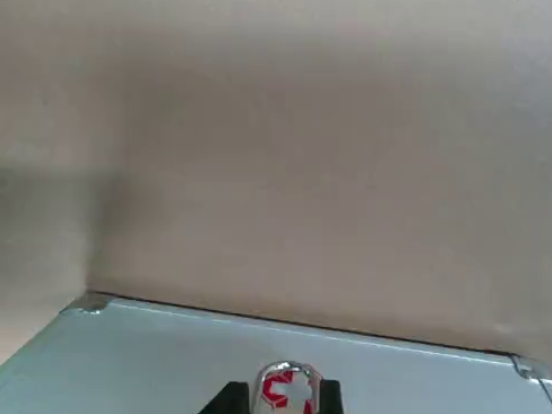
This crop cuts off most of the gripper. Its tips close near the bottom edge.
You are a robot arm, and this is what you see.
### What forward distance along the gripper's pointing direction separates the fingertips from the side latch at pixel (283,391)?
1.2 centimetres

